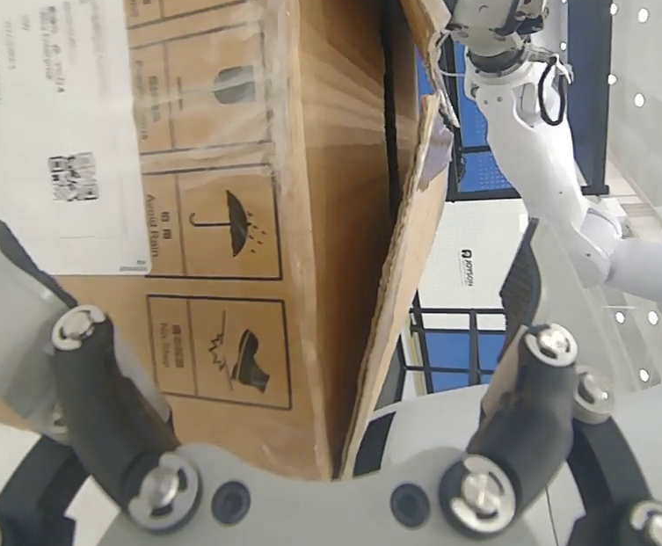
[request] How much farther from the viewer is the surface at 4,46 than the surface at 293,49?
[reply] Behind the surface at 293,49, at a greater camera distance, sits the surface at 4,46, by 2.3 centimetres.
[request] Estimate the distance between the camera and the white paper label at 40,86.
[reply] Relative to the camera, the white paper label at 40,86 sits at a depth of 13.7 centimetres.
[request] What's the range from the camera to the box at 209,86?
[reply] The estimated depth of the box at 209,86 from the camera is 12.2 centimetres.
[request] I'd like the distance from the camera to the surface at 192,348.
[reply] The distance from the camera to the surface at 192,348 is 15.2 centimetres.
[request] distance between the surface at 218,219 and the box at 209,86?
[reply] Taking depth into account, the surface at 218,219 and the box at 209,86 are 4.2 centimetres apart.
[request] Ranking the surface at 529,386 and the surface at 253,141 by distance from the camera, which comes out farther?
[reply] As for the surface at 529,386 and the surface at 253,141, the farther away is the surface at 253,141.
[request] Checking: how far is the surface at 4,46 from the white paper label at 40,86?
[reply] The distance separating the surface at 4,46 and the white paper label at 40,86 is roughly 2.3 centimetres.
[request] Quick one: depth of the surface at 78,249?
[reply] The camera sees the surface at 78,249 at a depth of 15.3 centimetres.
